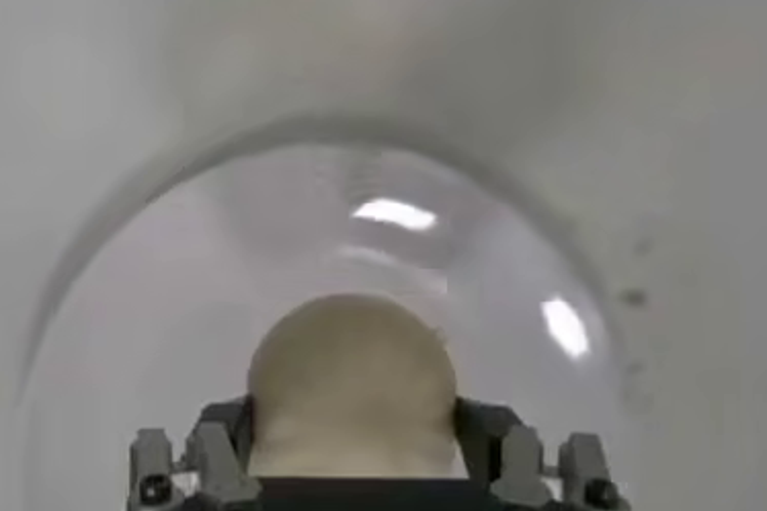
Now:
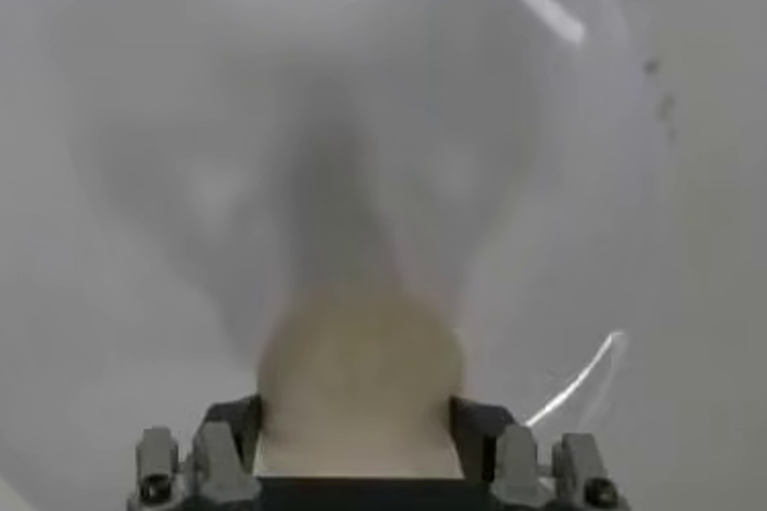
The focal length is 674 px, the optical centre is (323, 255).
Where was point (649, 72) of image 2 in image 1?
[633, 371]
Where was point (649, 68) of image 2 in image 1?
[633, 367]
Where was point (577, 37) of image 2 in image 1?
[575, 348]
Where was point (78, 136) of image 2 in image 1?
[173, 382]
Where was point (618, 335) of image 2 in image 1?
out of view
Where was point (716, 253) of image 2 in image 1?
out of view
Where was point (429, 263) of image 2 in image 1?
hidden
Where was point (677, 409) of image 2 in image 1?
out of view
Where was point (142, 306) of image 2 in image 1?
out of view
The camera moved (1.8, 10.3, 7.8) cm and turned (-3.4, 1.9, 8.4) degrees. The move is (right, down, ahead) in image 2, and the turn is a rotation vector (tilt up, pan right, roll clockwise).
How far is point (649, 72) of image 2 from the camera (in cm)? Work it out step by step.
In image 1: (633, 371)
Lens distortion: small
Corrected for the turn = (633, 371) rotated by (3.4, -1.9, -8.4) degrees = (615, 285)
Shift in y = 285 - 72 = 213 px
Pixels from centre = 285 - 255 = 30 px
Depth = (focal length * move down - pixels from centre * move ahead) / shift = (674 * 10.3 - 30 * 7.8) / 213 = (6942.2 - 234) / 213 = 6708.2 / 213 = 31.5 cm
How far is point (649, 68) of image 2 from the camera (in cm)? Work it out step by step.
In image 1: (633, 367)
Lens distortion: small
Corrected for the turn = (633, 367) rotated by (3.4, -1.9, -8.4) degrees = (614, 281)
Shift in y = 281 - 68 = 213 px
Pixels from centre = 281 - 255 = 26 px
Depth = (focal length * move down - pixels from centre * move ahead) / shift = (674 * 10.3 - 26 * 7.8) / 213 = (6942.2 - 202.8) / 213 = 6739.4 / 213 = 31.6 cm
